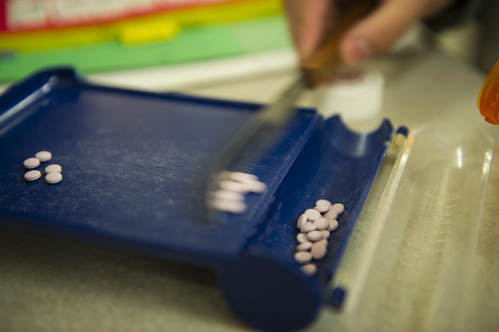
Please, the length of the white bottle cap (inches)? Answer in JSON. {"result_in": 1.7}
